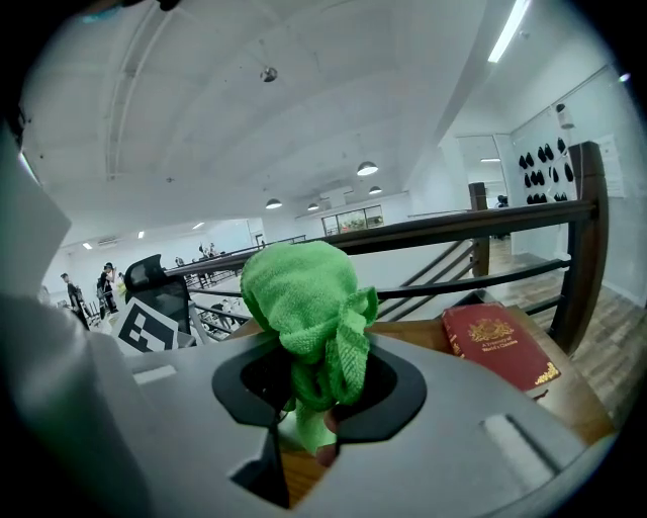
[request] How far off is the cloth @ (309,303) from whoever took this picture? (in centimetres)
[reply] 7.6 centimetres
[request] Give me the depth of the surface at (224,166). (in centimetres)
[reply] 337.2 centimetres
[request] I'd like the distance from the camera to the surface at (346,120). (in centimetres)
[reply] 284.8 centimetres
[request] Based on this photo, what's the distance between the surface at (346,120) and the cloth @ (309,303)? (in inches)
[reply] 163.7 inches
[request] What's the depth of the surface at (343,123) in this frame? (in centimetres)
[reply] 294.2 centimetres
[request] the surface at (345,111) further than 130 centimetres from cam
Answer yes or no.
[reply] yes
